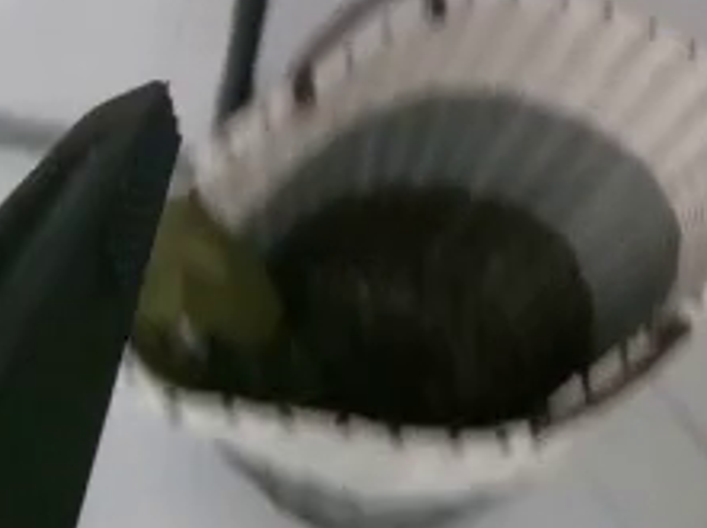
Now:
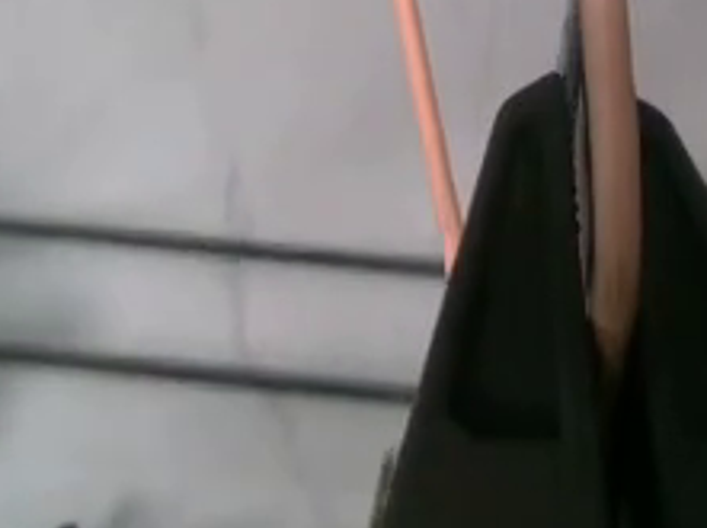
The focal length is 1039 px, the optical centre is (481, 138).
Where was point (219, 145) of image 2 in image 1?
out of view
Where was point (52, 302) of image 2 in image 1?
out of view
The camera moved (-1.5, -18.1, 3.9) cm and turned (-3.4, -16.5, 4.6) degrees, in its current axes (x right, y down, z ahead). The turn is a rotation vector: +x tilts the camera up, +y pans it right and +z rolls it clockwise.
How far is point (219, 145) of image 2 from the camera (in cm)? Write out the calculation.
Same point in image 1: out of view, so can't triangulate
Estimated depth ≈ 123.3 cm
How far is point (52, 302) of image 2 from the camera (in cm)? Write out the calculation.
Same point in image 1: out of view, so can't triangulate
Estimated depth ≈ 114.5 cm
